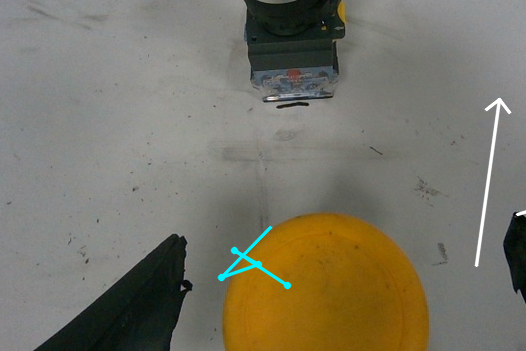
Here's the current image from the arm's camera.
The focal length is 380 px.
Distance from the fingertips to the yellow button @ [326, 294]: 0.03 m.
